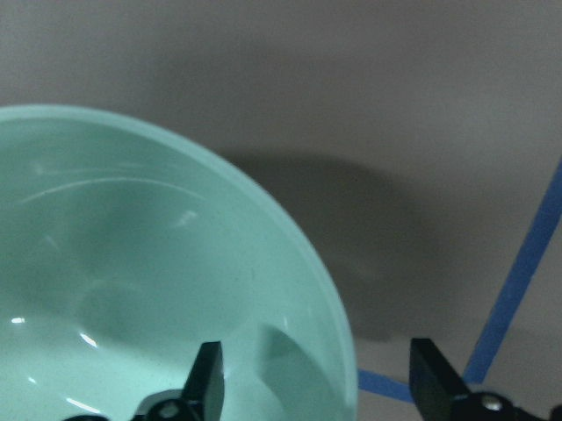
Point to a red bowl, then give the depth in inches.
I can't answer that: there isn't a red bowl in the photo.
What's the depth of the point at 96,110 in this frame? Use a full sentence.
The scene depth at the point at 96,110 is 6.4 in.
How much is the distance from the point at 492,28 to the green bowl at 133,290? Use a full sentence.
The distance separating the point at 492,28 and the green bowl at 133,290 is roughly 6.9 in.
Please tell me the depth of the point at 173,331 as seen from the camera. Use a full sentence.
Relative to the camera, the point at 173,331 sits at a depth of 7.1 in.
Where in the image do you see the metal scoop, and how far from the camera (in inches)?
There isn't a metal scoop in this view.
